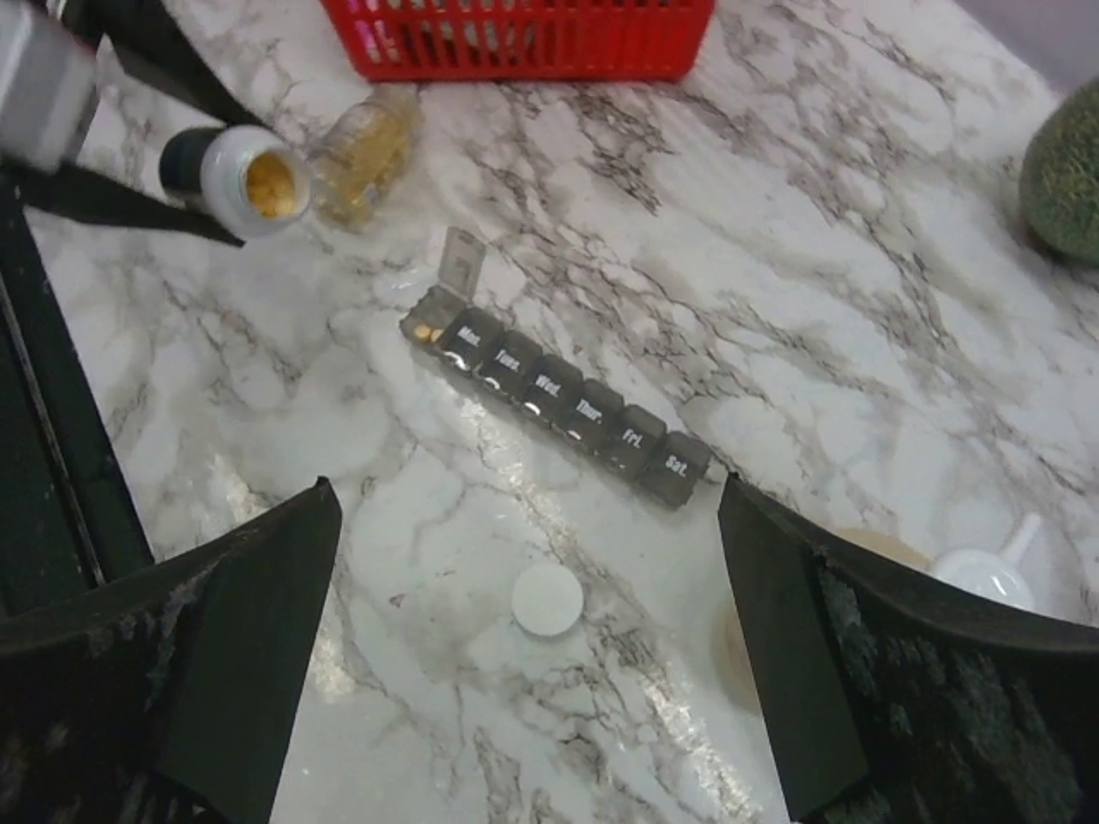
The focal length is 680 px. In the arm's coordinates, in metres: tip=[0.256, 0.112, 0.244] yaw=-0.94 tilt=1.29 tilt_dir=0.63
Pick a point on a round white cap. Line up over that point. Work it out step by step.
Round white cap: at (546, 596)
Spot straight below the gripper: (543, 625)
Offset right in the picture ≈ 0.001 m
Offset up in the picture ≈ 0.015 m
Picture right, in the arm's axes = (cos(yaw), sin(yaw)) = (cos(-0.94), sin(-0.94)) = (0.590, -0.808)
Picture up, in the arm's axes = (-sin(yaw), cos(yaw)) = (0.808, 0.590)
Move = offset right × picture right + offset up × picture up = 0.001 × (0.590, -0.808) + 0.015 × (0.808, 0.590) = (0.013, 0.008) m
Goal = tip + move = (0.256, 0.112) + (0.013, 0.008) = (0.269, 0.120) m
Length of the move = √(0.013² + 0.008²) = 0.015 m
Lined up already (within 0.02 m)? 0.015 < 0.02, so yes
